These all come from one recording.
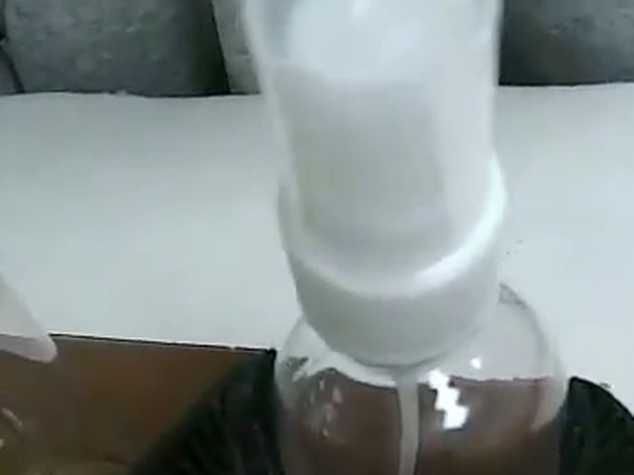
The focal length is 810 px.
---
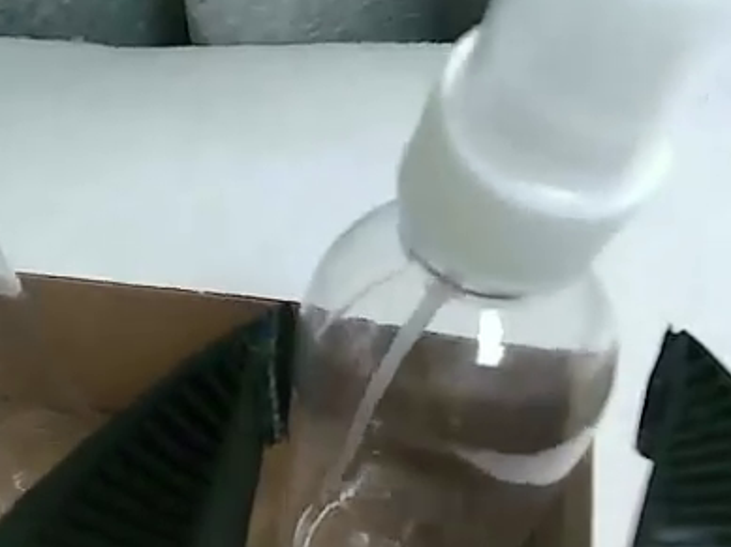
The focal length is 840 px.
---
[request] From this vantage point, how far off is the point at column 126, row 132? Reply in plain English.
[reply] About 30.5 centimetres from the camera.
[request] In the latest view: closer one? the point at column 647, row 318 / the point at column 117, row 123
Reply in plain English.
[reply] The point at column 647, row 318, by the look of it.
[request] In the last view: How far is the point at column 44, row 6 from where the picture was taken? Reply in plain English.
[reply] It's roughly 33.2 centimetres from the lens.
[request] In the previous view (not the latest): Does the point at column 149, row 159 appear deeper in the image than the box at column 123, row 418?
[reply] yes
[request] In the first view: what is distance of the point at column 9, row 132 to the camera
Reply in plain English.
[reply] Around 34.5 centimetres.
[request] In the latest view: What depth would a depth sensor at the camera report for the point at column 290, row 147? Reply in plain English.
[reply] 29.0 centimetres.
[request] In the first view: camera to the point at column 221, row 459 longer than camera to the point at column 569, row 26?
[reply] no
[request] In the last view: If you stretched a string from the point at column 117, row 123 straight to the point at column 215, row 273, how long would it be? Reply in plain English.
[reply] I get 9.1 centimetres.
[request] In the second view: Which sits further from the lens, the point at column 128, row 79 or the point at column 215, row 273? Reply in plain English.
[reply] the point at column 128, row 79
